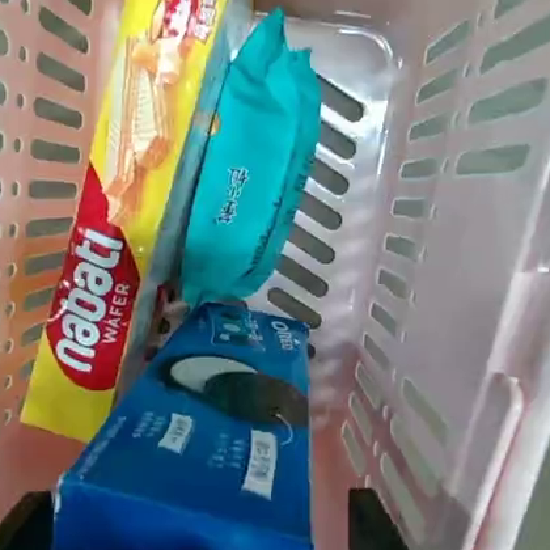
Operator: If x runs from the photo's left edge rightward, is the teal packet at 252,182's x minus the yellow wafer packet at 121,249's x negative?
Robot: no
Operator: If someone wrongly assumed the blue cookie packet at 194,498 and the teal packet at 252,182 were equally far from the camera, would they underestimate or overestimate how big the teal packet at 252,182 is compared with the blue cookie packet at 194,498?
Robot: underestimate
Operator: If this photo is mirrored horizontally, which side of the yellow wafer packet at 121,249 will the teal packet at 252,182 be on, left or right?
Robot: left
